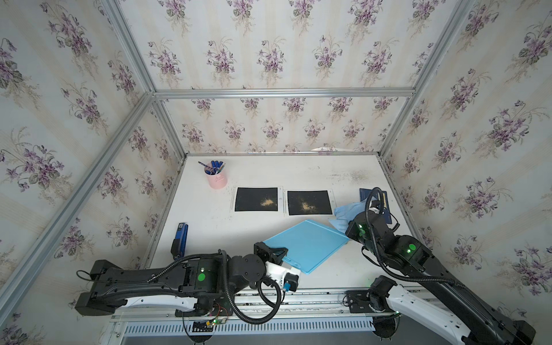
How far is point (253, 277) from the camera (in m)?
0.438
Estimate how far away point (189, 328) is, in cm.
70.8
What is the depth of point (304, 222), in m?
0.837
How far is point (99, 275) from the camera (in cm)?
50.4
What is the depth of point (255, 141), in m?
1.214
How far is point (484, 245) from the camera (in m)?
0.697
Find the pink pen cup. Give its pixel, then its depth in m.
(218, 180), 1.019 m
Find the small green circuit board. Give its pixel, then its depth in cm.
(215, 322), 71.1 cm
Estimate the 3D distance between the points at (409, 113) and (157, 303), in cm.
126.1
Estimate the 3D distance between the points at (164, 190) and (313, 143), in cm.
86.1
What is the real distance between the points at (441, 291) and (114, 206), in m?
1.004
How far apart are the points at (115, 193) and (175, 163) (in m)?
0.472
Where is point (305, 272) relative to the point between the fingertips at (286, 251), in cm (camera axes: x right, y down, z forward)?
4.3, 2.1, -9.5
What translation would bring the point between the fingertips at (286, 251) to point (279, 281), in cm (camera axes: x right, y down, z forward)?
-2.4, 2.7, -12.8
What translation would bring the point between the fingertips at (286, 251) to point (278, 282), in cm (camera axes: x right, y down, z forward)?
-2.7, 2.8, -12.7
